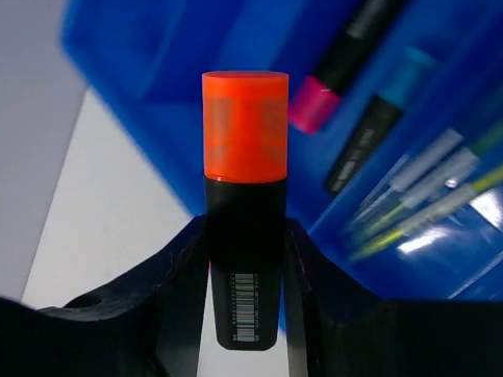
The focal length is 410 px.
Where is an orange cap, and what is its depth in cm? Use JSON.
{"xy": [245, 143], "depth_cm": 12.1}
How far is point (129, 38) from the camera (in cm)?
35.8
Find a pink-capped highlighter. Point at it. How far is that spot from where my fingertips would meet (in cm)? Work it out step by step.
Where the fingertips would meet: pixel (246, 228), depth ≈ 14.9 cm
Pink-capped highlighter: pixel (342, 65), depth ≈ 25.0 cm
Ahead = object depth − fingertip depth = 25.0 − 14.9 = 10.1 cm
Right of the fingertips ≈ 5.5 cm
Down from the fingertips ≈ -8.7 cm
Straight-line distance = √(ahead² + right² + down²) = √(10.1² + 5.5² + (-8.7)²) = 14.4 cm
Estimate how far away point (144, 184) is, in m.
0.422
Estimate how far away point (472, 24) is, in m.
0.217
